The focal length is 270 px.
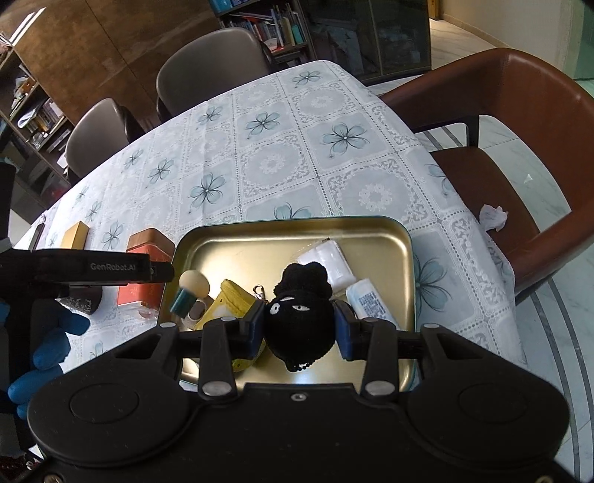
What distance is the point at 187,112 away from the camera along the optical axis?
2.158 ft

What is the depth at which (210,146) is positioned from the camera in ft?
1.720

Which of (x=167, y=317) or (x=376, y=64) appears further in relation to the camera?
(x=376, y=64)

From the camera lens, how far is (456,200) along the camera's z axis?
31.5 centimetres

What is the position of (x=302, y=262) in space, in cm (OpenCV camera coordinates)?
(0.4, 2.2, 31.1)

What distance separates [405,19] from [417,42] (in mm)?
224

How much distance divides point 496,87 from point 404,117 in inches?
11.73

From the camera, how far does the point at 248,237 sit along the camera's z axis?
14.45 inches

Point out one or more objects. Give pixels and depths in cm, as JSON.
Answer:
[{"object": "black crocheted toy", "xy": [297, 319], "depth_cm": 12.1}, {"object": "blue-printed pack", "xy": [367, 301], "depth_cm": 23.9}, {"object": "brown chair", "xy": [520, 148], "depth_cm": 113.4}]

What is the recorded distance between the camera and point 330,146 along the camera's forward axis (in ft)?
1.387

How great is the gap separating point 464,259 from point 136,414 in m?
0.324

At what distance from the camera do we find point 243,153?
477 millimetres

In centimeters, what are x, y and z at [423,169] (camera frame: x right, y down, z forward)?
(17.2, -10.3, 35.1)

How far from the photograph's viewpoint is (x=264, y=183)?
42.2cm

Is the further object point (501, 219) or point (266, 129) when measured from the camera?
point (501, 219)

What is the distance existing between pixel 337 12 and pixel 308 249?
1770 mm

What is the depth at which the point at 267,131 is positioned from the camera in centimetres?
49.0

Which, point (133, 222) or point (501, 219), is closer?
point (133, 222)
